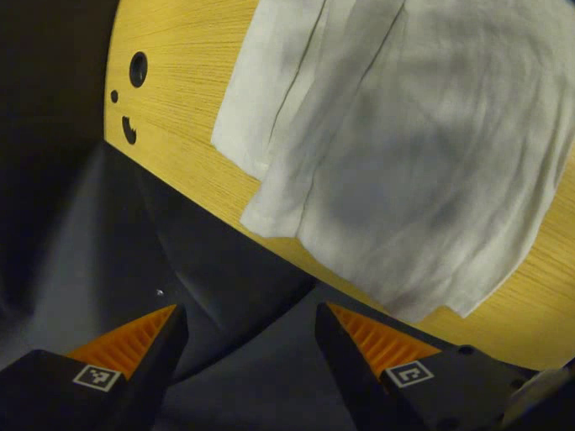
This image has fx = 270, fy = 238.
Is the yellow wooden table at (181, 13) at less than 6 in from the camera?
no
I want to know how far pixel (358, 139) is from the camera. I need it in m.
0.150 m.
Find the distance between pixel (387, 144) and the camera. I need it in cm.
Its depth is about 14.1 cm.
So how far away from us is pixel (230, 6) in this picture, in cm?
It's about 16.1 cm away.
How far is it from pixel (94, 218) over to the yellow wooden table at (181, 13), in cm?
It comes to 38.7 cm.
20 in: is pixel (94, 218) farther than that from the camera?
no
